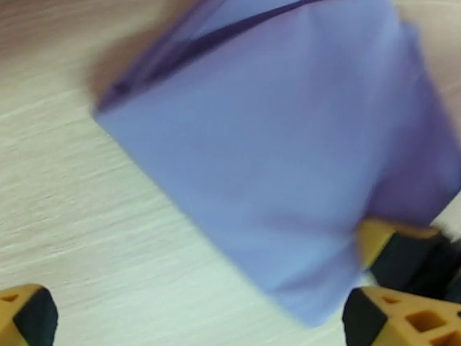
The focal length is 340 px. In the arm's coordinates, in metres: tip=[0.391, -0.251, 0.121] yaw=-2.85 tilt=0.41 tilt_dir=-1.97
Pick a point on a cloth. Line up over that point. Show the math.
Cloth: pixel (285, 116)
Where the gripper would land: (146, 195)
Offset right in the picture ≈ 0.080 m
Offset up in the picture ≈ 0.046 m
Picture right, in the arm's axes = (cos(yaw), sin(yaw)) = (cos(-2.85), sin(-2.85)) = (-0.958, -0.287)
Picture up, in the arm's axes = (-sin(yaw), cos(yaw)) = (0.287, -0.958)
Move = offset right × picture right + offset up × picture up = 0.080 × (-0.958, -0.287) + 0.046 × (0.287, -0.958) = (-0.063, -0.067) m
Target = tip + move = (0.391, -0.251) + (-0.063, -0.067) = (0.328, -0.318) m
Length of the move = √((-0.063)² + (-0.067)²) = 0.092 m
Already lined up (within 0.02 m)? 0.092 ≥ 0.02, so no
